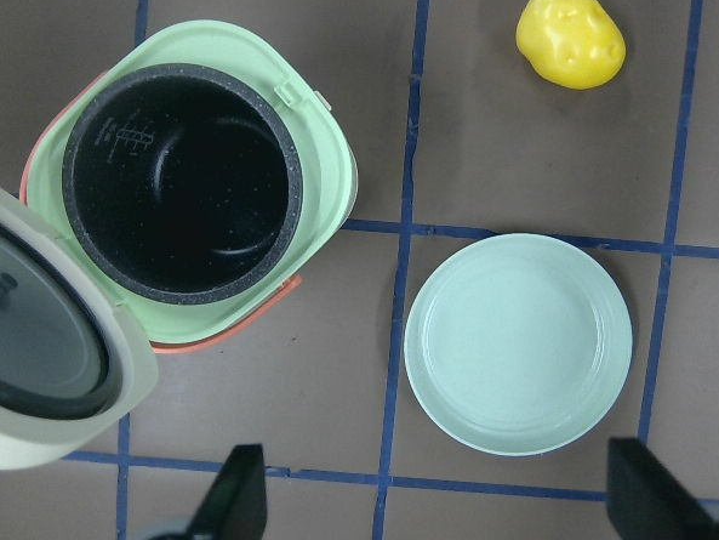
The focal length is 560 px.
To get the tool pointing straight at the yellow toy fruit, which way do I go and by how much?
Aligning the claw with the yellow toy fruit in the gripper frame takes 13.0 cm to the right and 19.8 cm up.

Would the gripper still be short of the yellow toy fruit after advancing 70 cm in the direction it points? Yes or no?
no

